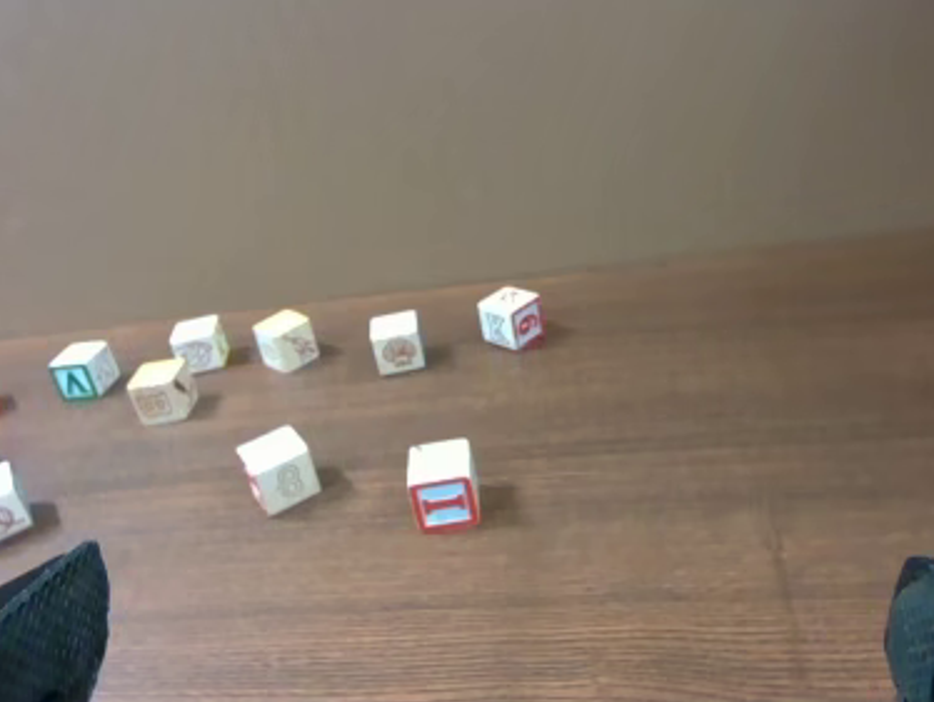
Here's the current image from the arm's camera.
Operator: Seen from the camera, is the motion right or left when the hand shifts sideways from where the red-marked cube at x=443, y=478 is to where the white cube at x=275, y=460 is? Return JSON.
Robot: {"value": "left"}
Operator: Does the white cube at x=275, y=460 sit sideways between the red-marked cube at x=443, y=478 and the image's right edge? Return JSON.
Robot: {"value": "no"}
